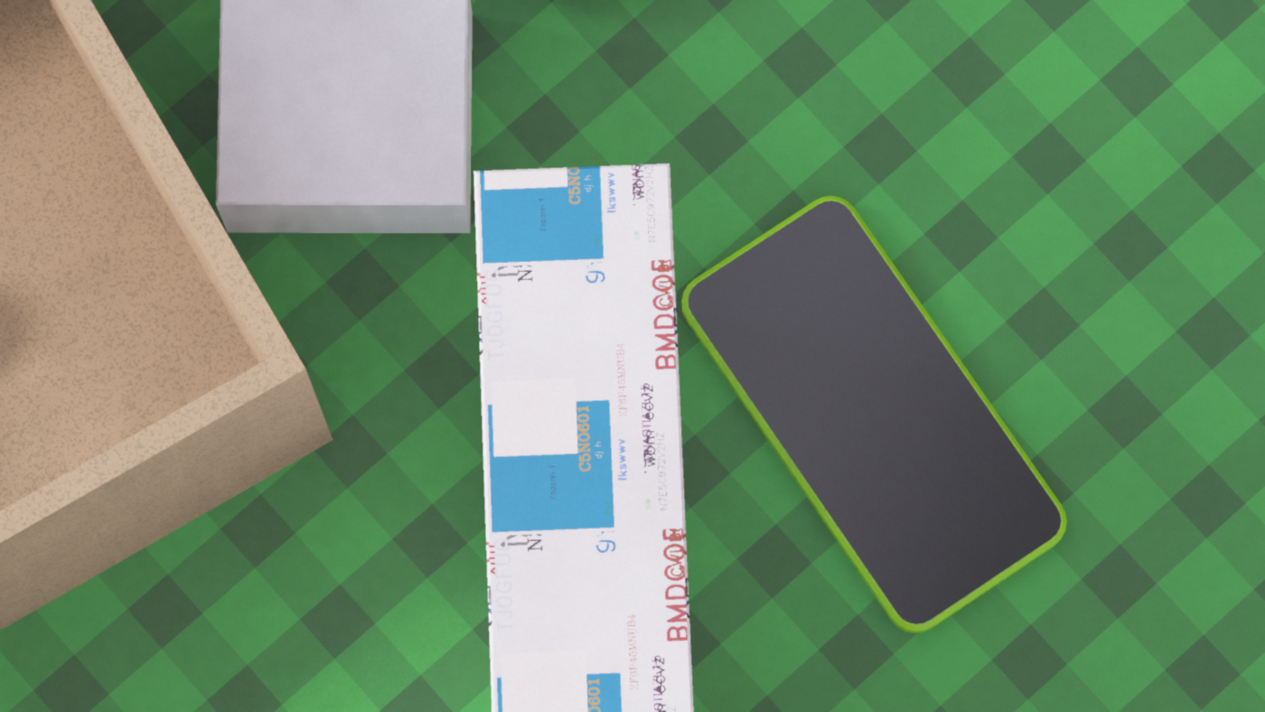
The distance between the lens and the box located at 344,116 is 1.34 m.
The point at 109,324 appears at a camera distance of 1.37 m.
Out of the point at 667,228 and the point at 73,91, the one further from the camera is the point at 73,91.
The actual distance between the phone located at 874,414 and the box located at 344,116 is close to 0.20 m.
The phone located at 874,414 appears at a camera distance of 1.36 m.
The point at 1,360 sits 1.37 m from the camera.
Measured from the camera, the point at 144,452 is 1.24 m away.
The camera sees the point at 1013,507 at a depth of 1.35 m.
